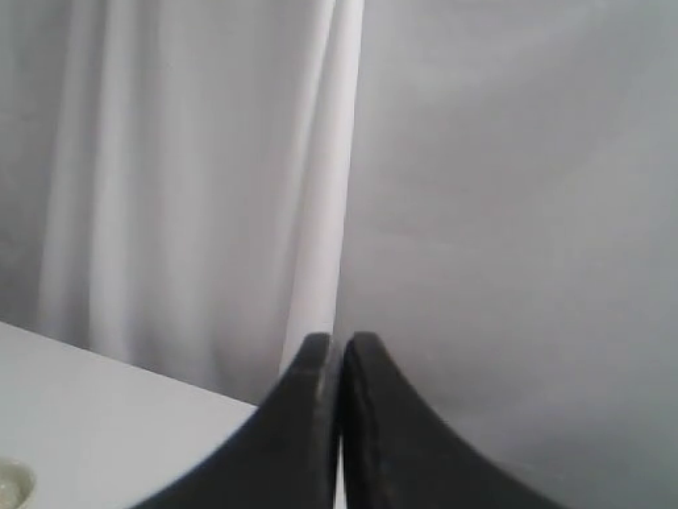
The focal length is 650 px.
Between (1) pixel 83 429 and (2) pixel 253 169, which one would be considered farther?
(2) pixel 253 169

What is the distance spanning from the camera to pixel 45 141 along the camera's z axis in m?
1.083

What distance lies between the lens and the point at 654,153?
0.668 metres

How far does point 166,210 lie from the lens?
95.9 cm

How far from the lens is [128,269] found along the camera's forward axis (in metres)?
1.016

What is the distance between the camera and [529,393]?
2.539 ft

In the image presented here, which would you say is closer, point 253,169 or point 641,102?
point 641,102

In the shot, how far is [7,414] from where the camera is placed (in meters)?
0.728

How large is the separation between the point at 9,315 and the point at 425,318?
0.804 meters

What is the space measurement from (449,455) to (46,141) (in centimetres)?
114.2

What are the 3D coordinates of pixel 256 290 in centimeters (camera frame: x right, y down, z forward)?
(-11.4, 5.0, 89.2)

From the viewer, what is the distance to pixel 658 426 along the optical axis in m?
0.701

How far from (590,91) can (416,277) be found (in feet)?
0.969

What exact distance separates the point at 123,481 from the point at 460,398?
1.347 ft

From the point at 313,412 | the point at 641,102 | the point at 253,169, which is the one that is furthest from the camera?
the point at 253,169

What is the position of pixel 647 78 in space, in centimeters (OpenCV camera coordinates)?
(31.2, -17.8, 66.1)

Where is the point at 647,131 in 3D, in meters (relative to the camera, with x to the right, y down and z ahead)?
(0.315, -0.126, 0.668)

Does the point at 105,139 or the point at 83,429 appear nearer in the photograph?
the point at 83,429

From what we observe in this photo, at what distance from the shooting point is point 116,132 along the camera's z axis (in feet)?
3.156

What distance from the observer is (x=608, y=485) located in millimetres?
736

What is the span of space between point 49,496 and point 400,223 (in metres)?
0.484

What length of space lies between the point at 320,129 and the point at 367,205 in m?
0.118

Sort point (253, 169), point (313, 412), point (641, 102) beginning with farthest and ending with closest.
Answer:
1. point (253, 169)
2. point (641, 102)
3. point (313, 412)
